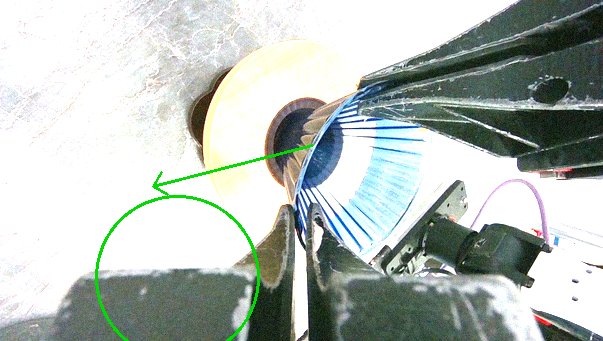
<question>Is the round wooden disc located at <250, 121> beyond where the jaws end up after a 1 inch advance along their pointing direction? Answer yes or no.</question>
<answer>Yes.</answer>
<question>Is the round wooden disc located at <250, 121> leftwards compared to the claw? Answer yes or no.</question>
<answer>Yes.</answer>
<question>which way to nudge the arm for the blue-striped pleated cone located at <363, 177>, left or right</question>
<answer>The blue-striped pleated cone located at <363, 177>? right.</answer>
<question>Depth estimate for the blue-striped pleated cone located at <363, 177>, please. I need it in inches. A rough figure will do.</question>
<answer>Estimated at 8 inches.</answer>
